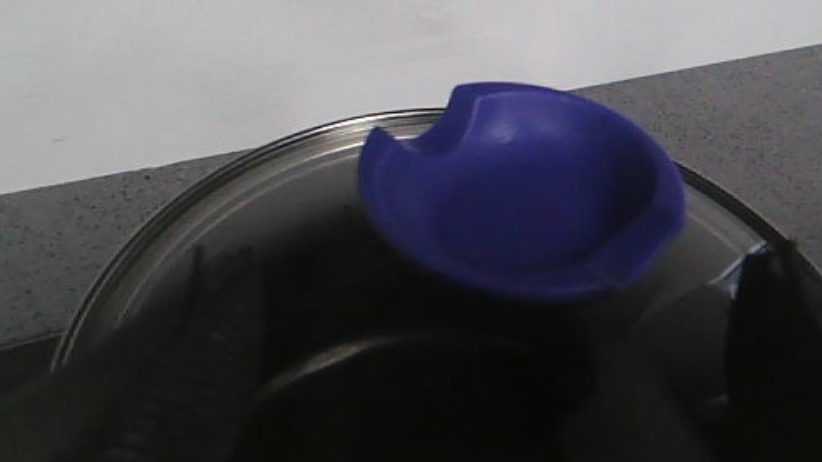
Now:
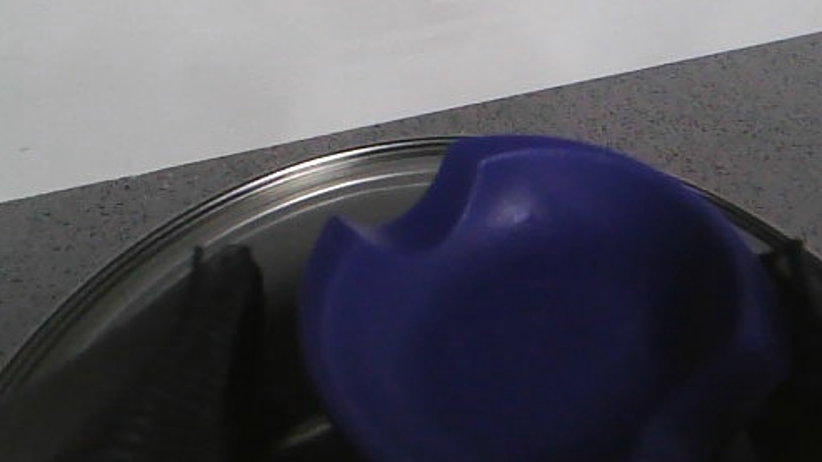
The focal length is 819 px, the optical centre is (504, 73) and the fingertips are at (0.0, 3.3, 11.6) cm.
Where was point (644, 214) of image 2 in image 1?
[594, 135]
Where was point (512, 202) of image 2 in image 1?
[502, 128]
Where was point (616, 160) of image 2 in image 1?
[575, 101]
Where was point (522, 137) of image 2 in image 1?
[507, 84]
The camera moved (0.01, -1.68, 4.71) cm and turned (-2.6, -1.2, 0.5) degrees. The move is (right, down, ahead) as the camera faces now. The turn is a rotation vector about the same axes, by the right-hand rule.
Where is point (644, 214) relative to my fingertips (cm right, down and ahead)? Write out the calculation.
Match in image 1: (594, 135)
Lens distortion: small
Without the rotation = (594, 135) rotated by (2.6, 1.2, -0.5) degrees = (612, 97)
Parallax in y = 97 - 214 = -117 px
Pixels from centre = 97 - 73 = 24 px
Depth = (focal length * move down - pixels from centre * move ahead) / parallax = (819 * (-1.68) - 24 * 4.71) / (-117) = (-1375.92 - 113.04) / (-117) = -1488.96 / (-117) = 12.7 cm
Right of the camera = (x - centre x) * depth / focal length = (644 - 504) * 12.7 / 819 = 2.2 cm
Down from the camera = (y - centre y) * depth / focal length = (214 - 73) * 12.7 / 819 = 2.2 cm
From the fingertips = (right, down, depth) - fingertips = (2.2, 2.2, 12.7) - (0.0, 3.3, 11.6) = (2.2, -1.1, 1.1) cm
If I closed now, would that point be between the fingertips? maybe
